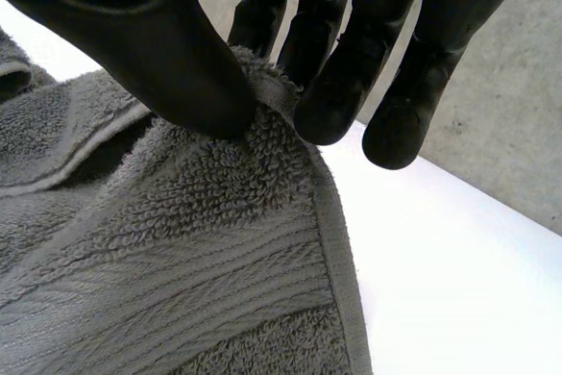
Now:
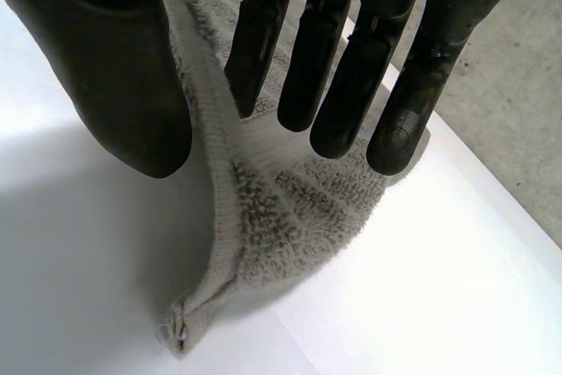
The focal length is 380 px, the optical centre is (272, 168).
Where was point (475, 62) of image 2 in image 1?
[466, 119]
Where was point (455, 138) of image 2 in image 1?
[475, 192]
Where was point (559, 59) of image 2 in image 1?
[541, 98]
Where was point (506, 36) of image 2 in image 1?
[486, 91]
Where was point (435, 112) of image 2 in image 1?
[447, 173]
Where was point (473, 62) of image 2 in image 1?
[465, 121]
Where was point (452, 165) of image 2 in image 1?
[478, 225]
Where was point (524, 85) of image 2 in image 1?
[519, 128]
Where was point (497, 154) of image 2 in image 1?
[520, 195]
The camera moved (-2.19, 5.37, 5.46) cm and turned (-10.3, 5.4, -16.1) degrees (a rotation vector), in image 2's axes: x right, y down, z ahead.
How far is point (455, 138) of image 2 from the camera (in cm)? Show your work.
Match in image 1: (475, 192)
Lens distortion: small
Corrected for the turn = (475, 192) rotated by (10.3, -5.4, 16.1) degrees = (426, 173)
Shift in y = 173 - 138 = 35 px
Pixels from centre = 173 - 168 = 5 px
Depth = (focal length * move down - pixels from centre * move ahead) / shift = (380 * 5.37 - 5 * 5.46) / 35 = (2040.6 - 27.3) / 35 = 2013.3 / 35 = 57.5 cm
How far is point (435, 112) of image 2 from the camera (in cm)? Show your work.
Match in image 1: (447, 173)
Lens distortion: small
Corrected for the turn = (447, 173) rotated by (10.3, -5.4, 16.1) degrees = (408, 148)
Shift in y = 148 - 112 = 36 px
Pixels from centre = 148 - 168 = -20 px
Depth = (focal length * move down - pixels from centre * move ahead) / shift = (380 * 5.37 - (-20) * 5.46) / 36 = (2040.6 - (-109.2)) / 36 = 2149.8 / 36 = 59.7 cm
